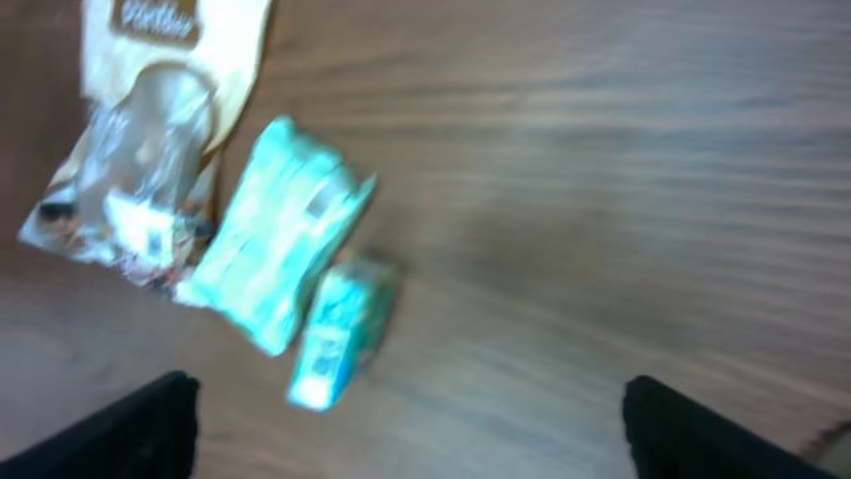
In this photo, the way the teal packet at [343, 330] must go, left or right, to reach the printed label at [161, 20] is left.
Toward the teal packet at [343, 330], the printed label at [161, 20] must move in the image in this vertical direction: down.
